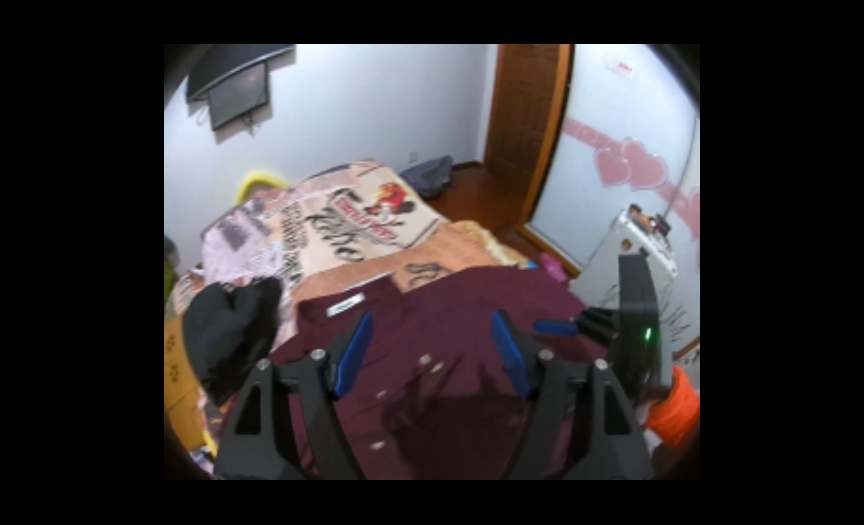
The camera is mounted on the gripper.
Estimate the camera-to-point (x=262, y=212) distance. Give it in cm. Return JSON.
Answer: {"value_cm": 48.5}
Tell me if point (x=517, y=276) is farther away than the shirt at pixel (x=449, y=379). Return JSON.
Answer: {"value": true}
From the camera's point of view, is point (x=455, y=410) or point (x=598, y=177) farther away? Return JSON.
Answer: {"value": "point (x=598, y=177)"}
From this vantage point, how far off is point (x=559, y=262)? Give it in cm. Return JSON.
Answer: {"value_cm": 114.2}
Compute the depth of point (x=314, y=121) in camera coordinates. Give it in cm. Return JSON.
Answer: {"value_cm": 92.2}
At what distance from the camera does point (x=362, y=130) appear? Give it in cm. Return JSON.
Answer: {"value_cm": 119.2}
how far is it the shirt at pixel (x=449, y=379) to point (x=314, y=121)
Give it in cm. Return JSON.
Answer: {"value_cm": 146.6}
